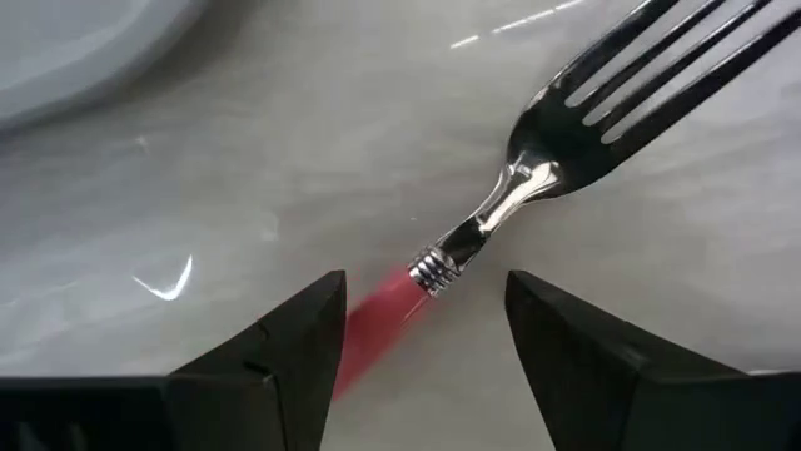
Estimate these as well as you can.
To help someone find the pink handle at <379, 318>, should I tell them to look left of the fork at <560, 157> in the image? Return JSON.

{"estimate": "yes"}

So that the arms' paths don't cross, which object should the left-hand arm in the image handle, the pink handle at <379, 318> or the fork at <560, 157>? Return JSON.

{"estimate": "the pink handle"}

